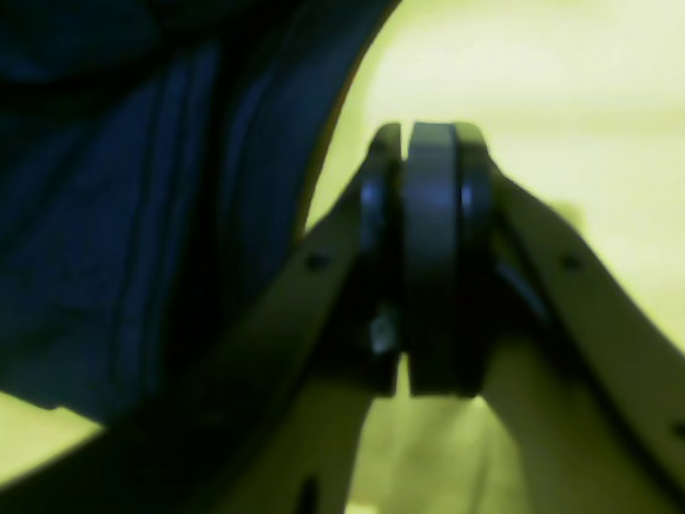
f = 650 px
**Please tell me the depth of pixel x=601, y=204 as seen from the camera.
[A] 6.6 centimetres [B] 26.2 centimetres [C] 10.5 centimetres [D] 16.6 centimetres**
D

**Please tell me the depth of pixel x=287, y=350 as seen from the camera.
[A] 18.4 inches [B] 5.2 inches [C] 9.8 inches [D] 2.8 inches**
D

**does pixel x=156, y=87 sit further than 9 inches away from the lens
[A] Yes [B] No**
B

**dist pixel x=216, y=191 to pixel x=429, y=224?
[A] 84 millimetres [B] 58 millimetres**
A

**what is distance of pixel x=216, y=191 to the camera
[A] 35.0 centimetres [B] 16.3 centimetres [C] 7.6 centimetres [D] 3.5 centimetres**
B

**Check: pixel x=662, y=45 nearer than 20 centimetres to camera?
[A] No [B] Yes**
B

